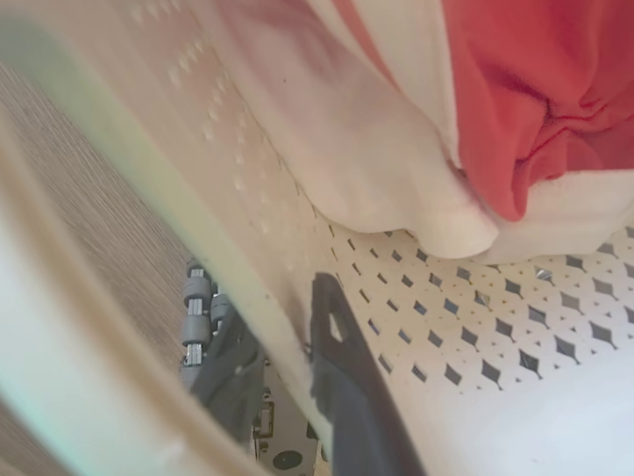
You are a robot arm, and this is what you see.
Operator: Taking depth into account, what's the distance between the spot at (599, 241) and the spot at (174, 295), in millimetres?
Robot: about 404 millimetres
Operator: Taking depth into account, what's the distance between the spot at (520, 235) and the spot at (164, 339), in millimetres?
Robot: about 421 millimetres
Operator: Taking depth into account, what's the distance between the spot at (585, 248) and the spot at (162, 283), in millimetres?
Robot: about 400 millimetres
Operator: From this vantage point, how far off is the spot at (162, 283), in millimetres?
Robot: about 459 millimetres
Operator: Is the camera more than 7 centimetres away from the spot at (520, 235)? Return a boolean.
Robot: true
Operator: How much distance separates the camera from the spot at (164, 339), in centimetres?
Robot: about 48.1 centimetres
